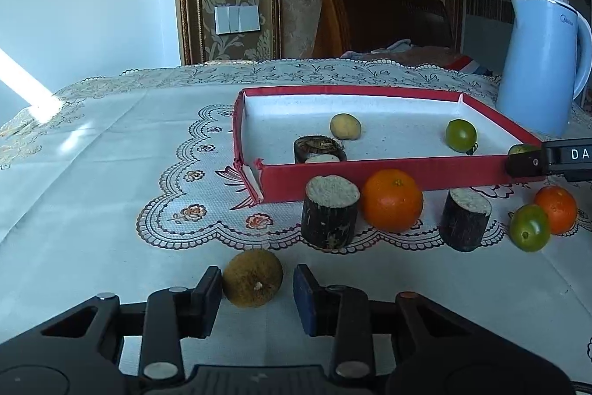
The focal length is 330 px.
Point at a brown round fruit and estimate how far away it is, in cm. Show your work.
Position in the image: (253, 277)
Opposite edges: (252, 250), (254, 307)
Apparent size = sqrt((254 - 252)^2 + (307 - 250)^2) = 57 px
Real size: about 2.7 cm
Distance = focal length * real size / apparent size = 330 * 2.7 / 57 = 15.6 cm
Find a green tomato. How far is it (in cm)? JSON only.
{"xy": [529, 227], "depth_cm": 16.5}
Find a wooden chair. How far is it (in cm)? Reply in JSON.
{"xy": [375, 14], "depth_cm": 133.1}
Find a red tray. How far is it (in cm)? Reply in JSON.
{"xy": [451, 174], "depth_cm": 22.9}
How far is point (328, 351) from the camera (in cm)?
13.4
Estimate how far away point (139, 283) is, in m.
0.170
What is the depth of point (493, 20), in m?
2.451
